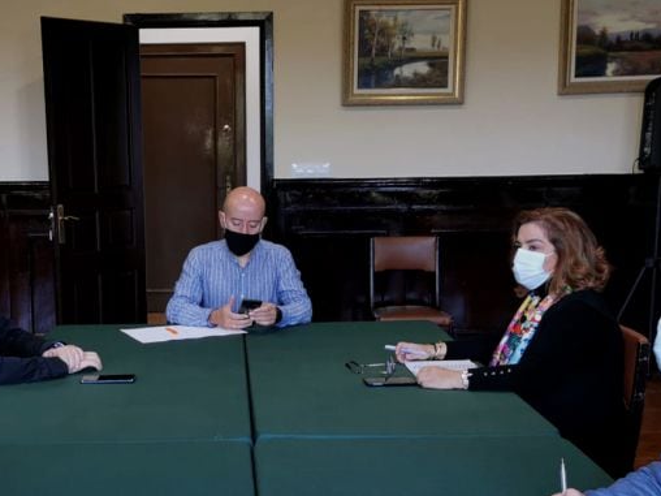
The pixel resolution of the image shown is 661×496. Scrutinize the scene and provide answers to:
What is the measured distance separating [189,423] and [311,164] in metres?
4.65

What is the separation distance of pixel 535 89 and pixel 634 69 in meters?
0.65

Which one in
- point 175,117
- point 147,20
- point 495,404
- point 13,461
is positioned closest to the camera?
point 13,461

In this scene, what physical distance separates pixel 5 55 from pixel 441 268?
3289 mm

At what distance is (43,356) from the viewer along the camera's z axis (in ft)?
11.2

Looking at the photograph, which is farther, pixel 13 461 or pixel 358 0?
pixel 358 0

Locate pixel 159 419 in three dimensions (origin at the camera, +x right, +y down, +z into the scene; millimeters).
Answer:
(-461, 462, 2806)

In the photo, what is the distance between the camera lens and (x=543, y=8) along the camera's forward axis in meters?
7.26

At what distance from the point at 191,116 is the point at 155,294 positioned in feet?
5.30

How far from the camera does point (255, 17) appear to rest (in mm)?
7094

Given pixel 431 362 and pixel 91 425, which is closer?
pixel 91 425

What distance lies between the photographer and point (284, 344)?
4.01 m

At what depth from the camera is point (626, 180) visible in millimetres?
7368

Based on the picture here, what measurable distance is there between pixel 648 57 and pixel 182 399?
524 centimetres

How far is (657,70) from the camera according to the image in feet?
24.1

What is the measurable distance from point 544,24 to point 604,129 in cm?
81

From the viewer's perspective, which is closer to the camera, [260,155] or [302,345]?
[302,345]

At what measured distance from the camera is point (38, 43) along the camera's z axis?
23.1ft

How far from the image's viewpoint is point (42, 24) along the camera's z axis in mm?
6173

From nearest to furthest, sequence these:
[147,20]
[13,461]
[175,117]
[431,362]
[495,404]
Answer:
[13,461] < [495,404] < [431,362] < [147,20] < [175,117]

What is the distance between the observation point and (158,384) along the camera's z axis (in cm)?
325

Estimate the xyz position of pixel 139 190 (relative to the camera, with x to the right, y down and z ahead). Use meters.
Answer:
(-1.26, -0.38, 6.98)

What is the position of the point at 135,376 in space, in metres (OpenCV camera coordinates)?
(-0.63, 0.41, 3.36)
